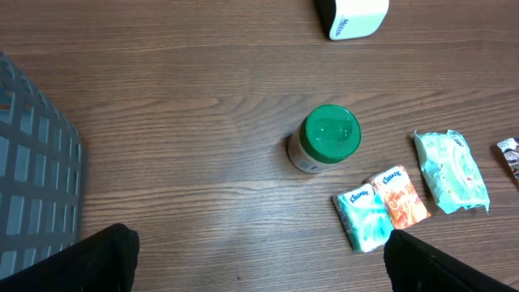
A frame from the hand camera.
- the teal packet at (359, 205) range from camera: 329 mm
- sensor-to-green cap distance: 293 mm
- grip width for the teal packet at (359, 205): 56 mm
